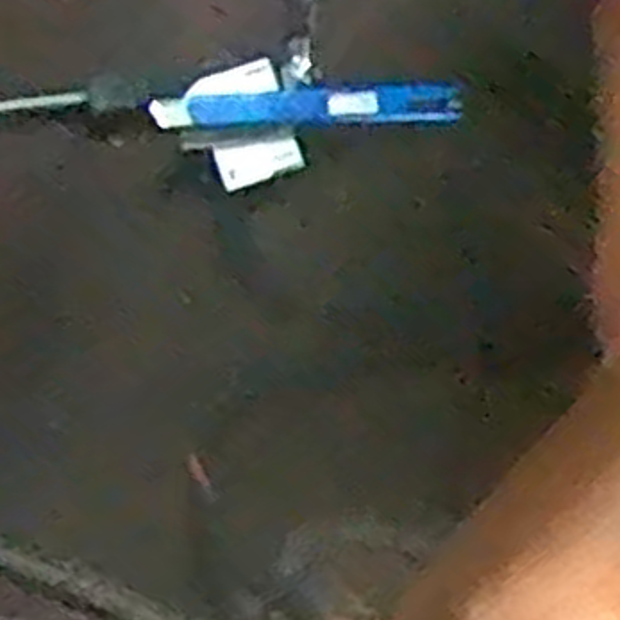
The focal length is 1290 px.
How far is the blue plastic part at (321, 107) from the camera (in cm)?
53.1
